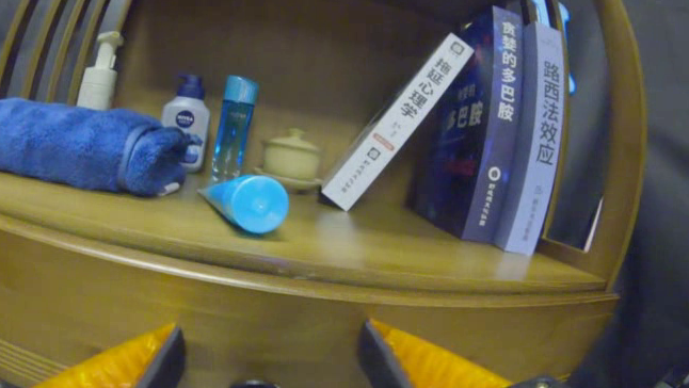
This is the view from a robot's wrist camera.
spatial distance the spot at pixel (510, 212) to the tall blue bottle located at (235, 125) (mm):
304
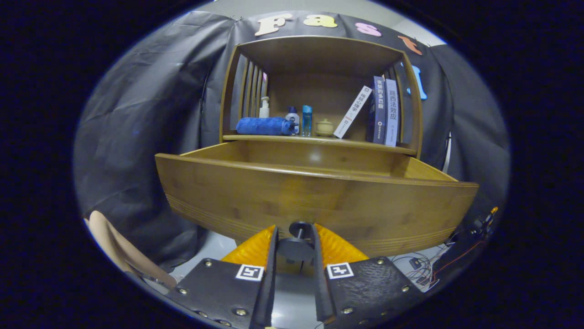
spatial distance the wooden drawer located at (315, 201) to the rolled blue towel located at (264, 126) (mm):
329
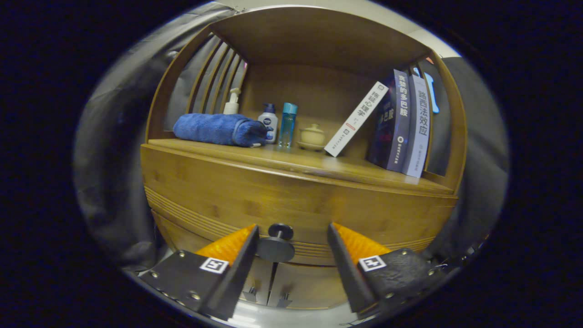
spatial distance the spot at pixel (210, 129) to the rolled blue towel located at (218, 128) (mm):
17
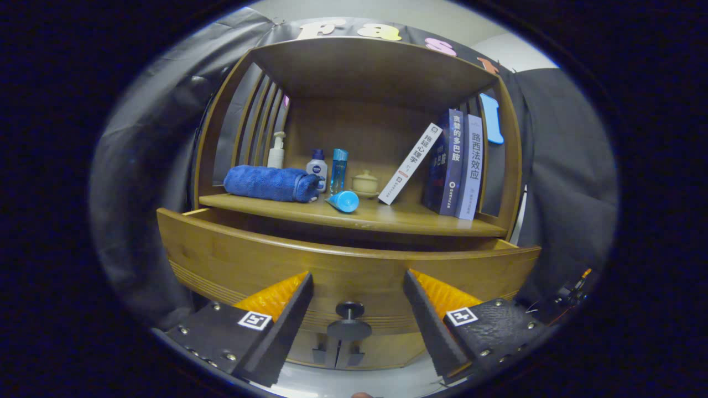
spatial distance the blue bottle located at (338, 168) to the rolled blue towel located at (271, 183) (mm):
224
